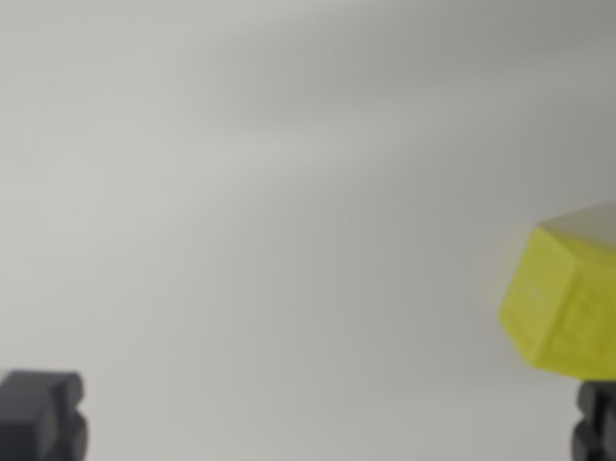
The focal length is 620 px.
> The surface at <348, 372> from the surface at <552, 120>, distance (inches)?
Around 6.7 in.
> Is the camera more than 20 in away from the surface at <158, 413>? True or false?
False.
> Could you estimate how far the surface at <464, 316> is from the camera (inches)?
Around 13.1 in.
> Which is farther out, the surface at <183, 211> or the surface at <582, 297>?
The surface at <183, 211>.
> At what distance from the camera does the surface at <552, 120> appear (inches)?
Around 12.0 in.
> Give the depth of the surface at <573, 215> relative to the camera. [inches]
Around 12.4 in.
